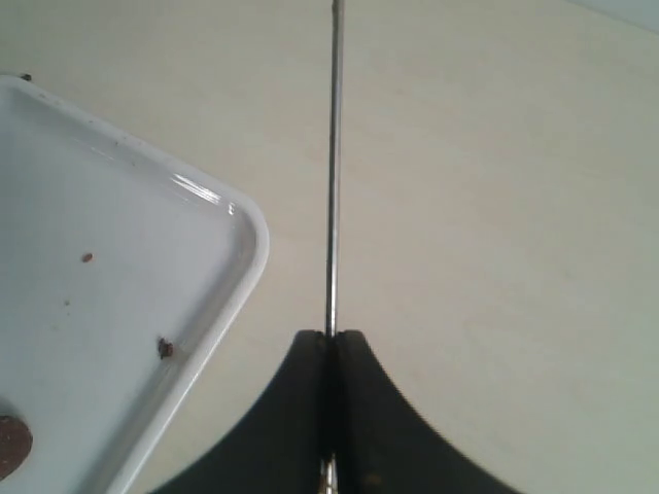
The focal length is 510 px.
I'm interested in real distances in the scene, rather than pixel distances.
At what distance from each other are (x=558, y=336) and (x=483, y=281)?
0.127ft

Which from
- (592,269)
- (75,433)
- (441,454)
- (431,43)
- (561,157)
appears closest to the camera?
(441,454)

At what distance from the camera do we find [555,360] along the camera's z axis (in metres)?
0.221

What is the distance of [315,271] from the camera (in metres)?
0.236

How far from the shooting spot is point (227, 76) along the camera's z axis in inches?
11.05

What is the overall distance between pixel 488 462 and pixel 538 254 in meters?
0.095

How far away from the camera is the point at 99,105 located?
27.4 cm

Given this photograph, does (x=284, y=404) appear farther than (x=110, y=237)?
No

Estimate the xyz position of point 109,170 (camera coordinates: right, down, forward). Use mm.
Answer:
(-108, -28, 253)

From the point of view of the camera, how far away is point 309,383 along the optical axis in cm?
9.0

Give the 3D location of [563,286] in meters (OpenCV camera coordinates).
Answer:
(0.108, 0.027, 0.233)

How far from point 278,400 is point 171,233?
17.1cm

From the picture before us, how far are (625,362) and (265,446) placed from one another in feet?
0.668

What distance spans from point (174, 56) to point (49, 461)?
0.684 ft

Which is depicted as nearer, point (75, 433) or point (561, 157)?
point (75, 433)

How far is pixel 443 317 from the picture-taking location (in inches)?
8.99

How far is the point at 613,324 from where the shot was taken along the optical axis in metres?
0.226

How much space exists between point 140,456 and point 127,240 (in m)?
0.095

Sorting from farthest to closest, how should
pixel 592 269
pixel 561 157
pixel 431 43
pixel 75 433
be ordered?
1. pixel 431 43
2. pixel 561 157
3. pixel 592 269
4. pixel 75 433

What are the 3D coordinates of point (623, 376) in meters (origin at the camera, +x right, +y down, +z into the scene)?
(0.126, 0.064, 0.218)

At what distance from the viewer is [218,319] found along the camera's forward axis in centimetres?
21.9

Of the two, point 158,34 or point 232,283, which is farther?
point 158,34

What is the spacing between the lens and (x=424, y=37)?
0.958ft
